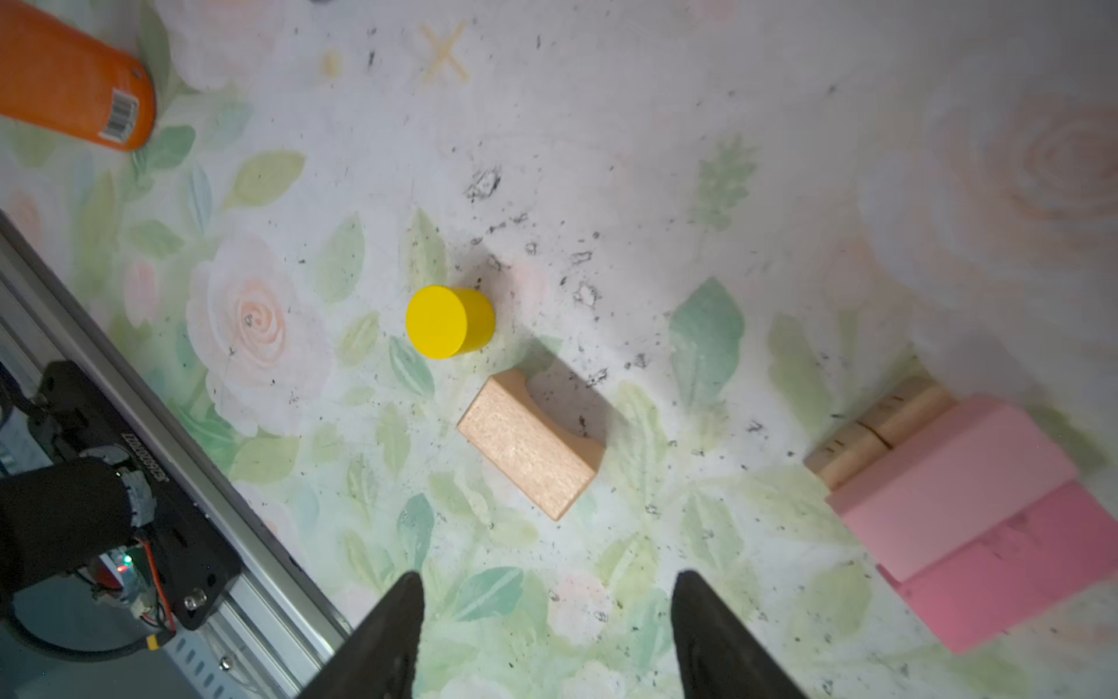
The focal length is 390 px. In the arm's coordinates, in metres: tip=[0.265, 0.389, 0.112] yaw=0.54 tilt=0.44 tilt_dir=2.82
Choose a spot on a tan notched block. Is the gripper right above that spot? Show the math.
Tan notched block: at (549, 459)
Where the gripper would land: (593, 477)
Error right in the picture ≈ -0.019 m
Error up in the picture ≈ 0.005 m
Picture right, in the arm's axes = (cos(yaw), sin(yaw)) = (cos(0.54), sin(0.54)) = (0.858, 0.514)
Picture up, in the arm's axes = (-sin(yaw), cos(yaw)) = (-0.514, 0.858)
Move = error right · picture right + error up · picture up = -0.019 · (0.858, 0.514) + 0.005 · (-0.514, 0.858) = (-0.019, -0.005) m
New position = tip + move = (0.265, 0.389) + (-0.019, -0.005) = (0.246, 0.384) m
Length of the move = √((-0.019)² + (-0.005)²) = 0.01965 m
Lined up (within 0.02 m)? 0.01965 < 0.02, so yes
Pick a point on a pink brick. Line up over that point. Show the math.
Pink brick: at (980, 464)
Where the gripper would land: (593, 477)
Error right in the picture ≈ 0.124 m
Error up in the picture ≈ 0.018 m
Picture right, in the arm's axes = (cos(yaw), sin(yaw)) = (cos(0.54), sin(0.54)) = (0.858, 0.514)
Picture up, in the arm's axes = (-sin(yaw), cos(yaw)) = (-0.514, 0.858)
Move = error right · picture right + error up · picture up = 0.124 · (0.858, 0.514) + 0.018 · (-0.514, 0.858) = (0.097, 0.079) m
New position = tip + move = (0.265, 0.389) + (0.097, 0.079) = (0.362, 0.468) m
Length of the move = √(0.097² + 0.079²) = 0.125 m
Lined up already (within 0.02 m)? 0.125 ≥ 0.02, so no
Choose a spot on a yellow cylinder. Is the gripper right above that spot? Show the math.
Yellow cylinder: at (452, 321)
Where the gripper would land: (593, 477)
Error right in the picture ≈ -0.061 m
Error up in the picture ≈ 0.059 m
Picture right, in the arm's axes = (cos(yaw), sin(yaw)) = (cos(0.54), sin(0.54)) = (0.858, 0.514)
Picture up, in the arm's axes = (-sin(yaw), cos(yaw)) = (-0.514, 0.858)
Move = error right · picture right + error up · picture up = -0.061 · (0.858, 0.514) + 0.059 · (-0.514, 0.858) = (-0.083, 0.019) m
New position = tip + move = (0.265, 0.389) + (-0.083, 0.019) = (0.182, 0.408) m
Length of the move = √((-0.083)² + 0.019²) = 0.085 m
Lined up (within 0.02 m)? 0.085 ≥ 0.02, so no
